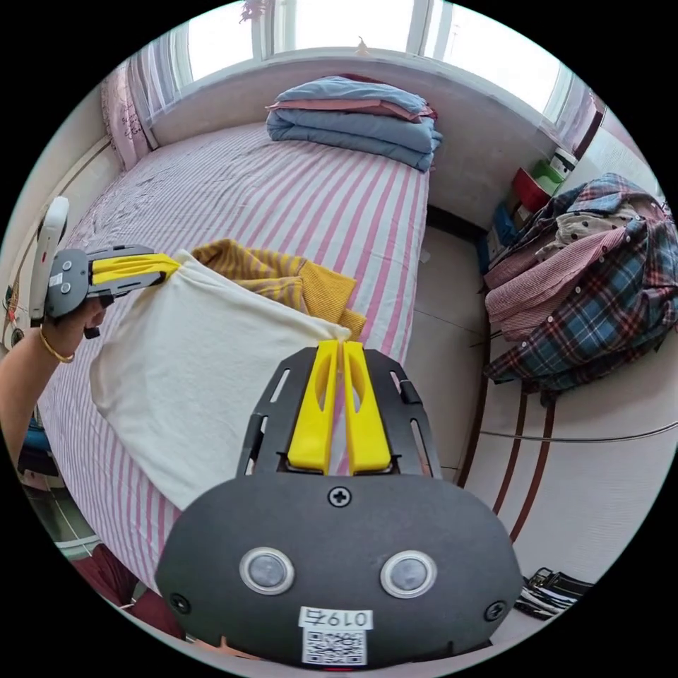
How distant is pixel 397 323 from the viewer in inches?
10.89

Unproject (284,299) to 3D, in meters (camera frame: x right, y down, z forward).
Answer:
(-0.069, -0.055, 0.232)

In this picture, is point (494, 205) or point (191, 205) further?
point (494, 205)

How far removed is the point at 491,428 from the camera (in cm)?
79.9

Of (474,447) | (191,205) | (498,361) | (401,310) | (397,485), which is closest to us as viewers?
(397,485)

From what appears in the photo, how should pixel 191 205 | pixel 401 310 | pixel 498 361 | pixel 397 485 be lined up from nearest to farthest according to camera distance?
pixel 397 485 < pixel 401 310 < pixel 191 205 < pixel 498 361

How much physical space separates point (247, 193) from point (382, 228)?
1.032 feet

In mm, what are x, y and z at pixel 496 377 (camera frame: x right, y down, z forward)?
(579, 125, 600)

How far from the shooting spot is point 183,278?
0.236 m

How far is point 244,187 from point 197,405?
0.474 meters

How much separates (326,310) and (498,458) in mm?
1074

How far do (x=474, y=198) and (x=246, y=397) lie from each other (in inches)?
68.77

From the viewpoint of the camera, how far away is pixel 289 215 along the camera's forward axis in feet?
1.046

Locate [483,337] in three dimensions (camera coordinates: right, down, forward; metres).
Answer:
(0.915, -0.039, 1.082)

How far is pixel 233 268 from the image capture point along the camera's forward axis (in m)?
0.264

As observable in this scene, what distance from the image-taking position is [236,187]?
1.157 feet

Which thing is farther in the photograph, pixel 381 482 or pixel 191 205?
pixel 191 205

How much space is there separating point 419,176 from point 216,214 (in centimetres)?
52.3

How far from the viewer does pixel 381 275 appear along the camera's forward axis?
0.290m

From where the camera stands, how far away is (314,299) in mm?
245

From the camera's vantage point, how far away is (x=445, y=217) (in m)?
1.244

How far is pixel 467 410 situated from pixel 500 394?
0.217 metres

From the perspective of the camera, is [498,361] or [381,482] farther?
[498,361]
